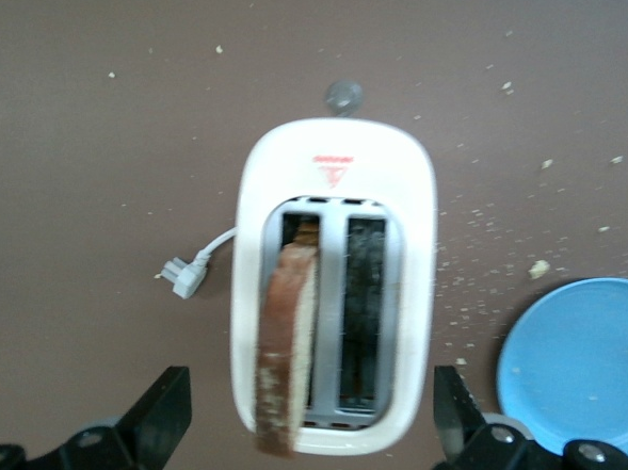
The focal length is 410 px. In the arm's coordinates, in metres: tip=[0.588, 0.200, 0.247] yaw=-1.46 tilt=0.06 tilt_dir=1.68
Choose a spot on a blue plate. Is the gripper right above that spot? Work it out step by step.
Blue plate: at (588, 368)
Going straight down, the gripper lands at: (333, 300)
Gap right in the picture: about 0.244 m
Gap up in the picture: about -0.116 m
Picture right, in the arm's axes = (cos(yaw), sin(yaw)) = (cos(-1.46), sin(-1.46)) = (0.111, -0.994)
Picture up, in the arm's axes = (-sin(yaw), cos(yaw)) = (0.994, 0.111)
Move = gap right * picture right + gap up * picture up = 0.244 * (0.111, -0.994) + (-0.116) * (0.994, 0.111) = (-0.088, -0.255) m
New position = tip + move = (0.588, 0.200) + (-0.088, -0.255) = (0.500, -0.055) m
Distance to move = sqrt((-0.088)^2 + (-0.255)^2) = 0.270 m
Lined up (within 0.02 m)? 0.270 >= 0.02, so no
